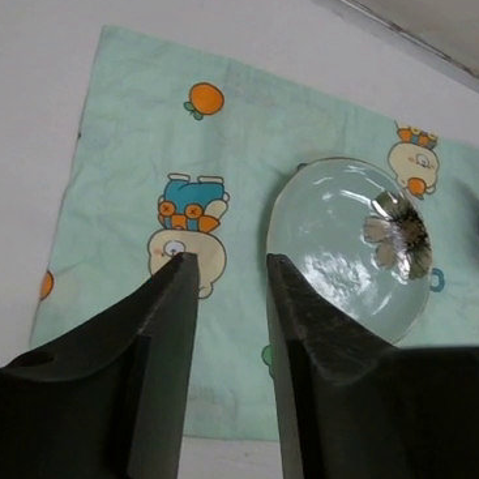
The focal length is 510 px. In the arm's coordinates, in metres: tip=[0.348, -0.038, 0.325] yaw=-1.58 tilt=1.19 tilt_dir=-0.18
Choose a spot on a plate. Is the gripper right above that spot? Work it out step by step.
Plate: pixel (347, 226)
Where the gripper would land: (98, 318)
Gap right in the image ≈ 0.245 m
Gap up in the image ≈ 0.097 m
Image right, in the arm's axes = (cos(yaw), sin(yaw)) = (cos(-1.58), sin(-1.58)) = (-0.009, -1.000)
Image up, in the arm's axes = (-sin(yaw), cos(yaw)) = (1.000, -0.009)
Move = gap right * image right + gap up * image up = 0.245 * (-0.009, -1.000) + 0.097 * (1.000, -0.009) = (0.095, -0.246) m
New position = tip + move = (0.348, -0.038) + (0.095, -0.246) = (0.443, -0.284) m
Distance to move = sqrt(0.095^2 + (-0.246)^2) = 0.264 m
Lined up (within 0.02 m)? 0.264 >= 0.02, so no
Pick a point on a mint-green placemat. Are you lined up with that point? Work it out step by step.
Mint-green placemat: pixel (195, 137)
Where the gripper would land: (98, 318)
Gap right in the image ≈ 0.077 m
Gap up in the image ≈ 0.171 m
Image right, in the arm's axes = (cos(yaw), sin(yaw)) = (cos(-1.58), sin(-1.58)) = (-0.009, -1.000)
Image up, in the arm's axes = (-sin(yaw), cos(yaw)) = (1.000, -0.009)
Move = gap right * image right + gap up * image up = 0.077 * (-0.009, -1.000) + 0.171 * (1.000, -0.009) = (0.170, -0.079) m
New position = tip + move = (0.348, -0.038) + (0.170, -0.079) = (0.518, -0.117) m
Distance to move = sqrt(0.170^2 + (-0.079)^2) = 0.187 m
Lined up (within 0.02 m)? 0.187 >= 0.02, so no
